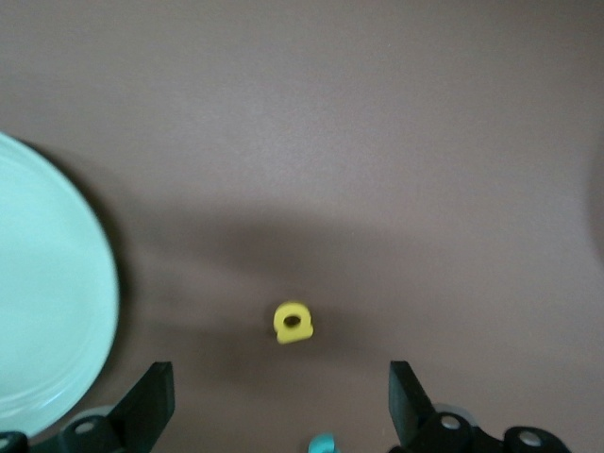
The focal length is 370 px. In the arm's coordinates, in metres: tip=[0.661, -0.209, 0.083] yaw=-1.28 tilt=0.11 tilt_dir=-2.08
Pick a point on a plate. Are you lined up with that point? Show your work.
Plate: at (59, 302)
Where the gripper would land: (280, 300)
Offset right in the image ~ -0.142 m
Offset up in the image ~ 0.007 m
Image right, in the arm's axes = (cos(yaw), sin(yaw)) = (cos(-1.28), sin(-1.28)) = (0.287, -0.958)
Image up, in the arm's axes = (-sin(yaw), cos(yaw)) = (0.958, 0.287)
Move = offset right * image right + offset up * image up = -0.142 * (0.287, -0.958) + 0.007 * (0.958, 0.287) = (-0.034, 0.138) m
Goal = tip + move = (0.661, -0.209) + (-0.034, 0.138) = (0.627, -0.071) m
Length of the move = sqrt((-0.034)**2 + 0.138**2) = 0.142 m
Lined up (within 0.02 m)? 0.142 >= 0.02, so no
